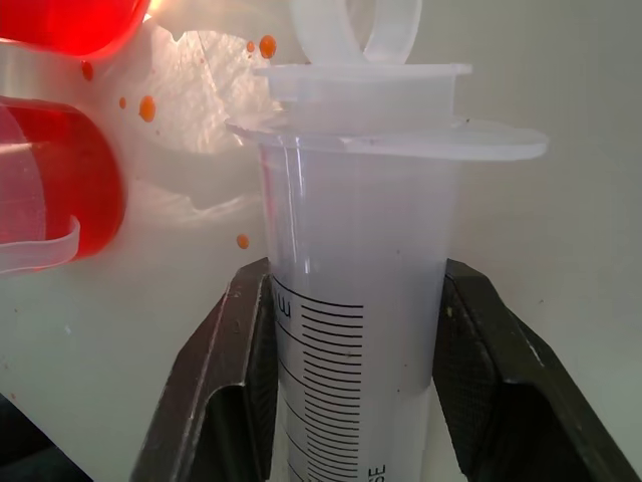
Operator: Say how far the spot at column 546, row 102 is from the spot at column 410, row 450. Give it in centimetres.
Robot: Around 8.1 cm.
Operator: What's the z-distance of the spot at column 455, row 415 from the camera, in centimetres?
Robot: Around 7.6 cm.
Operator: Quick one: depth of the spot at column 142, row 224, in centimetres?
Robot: Around 15.5 cm.
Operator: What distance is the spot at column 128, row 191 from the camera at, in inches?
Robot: Around 6.1 in.
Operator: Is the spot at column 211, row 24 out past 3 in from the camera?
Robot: Yes.
